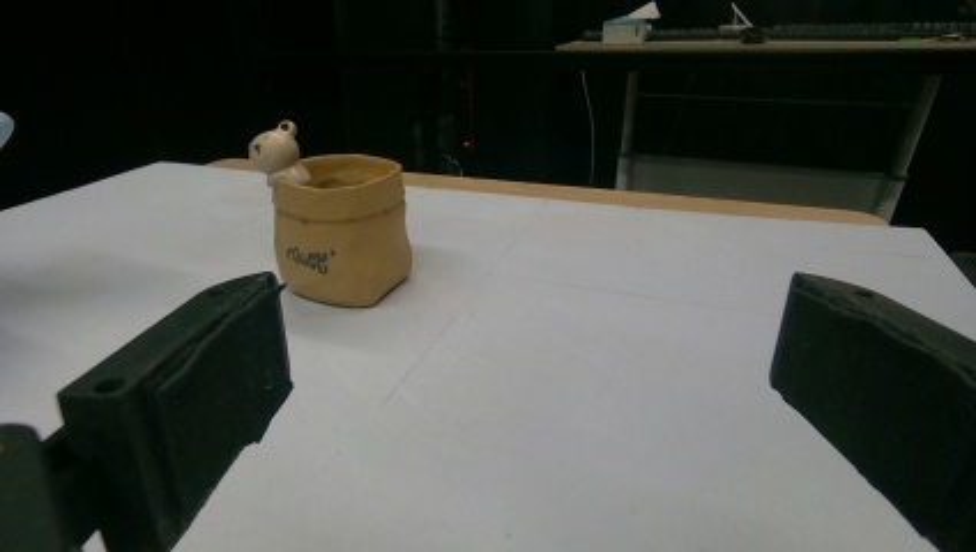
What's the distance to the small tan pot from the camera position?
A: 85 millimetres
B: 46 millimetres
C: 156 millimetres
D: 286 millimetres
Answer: D: 286 millimetres
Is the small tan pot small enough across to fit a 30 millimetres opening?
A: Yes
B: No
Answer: B: No
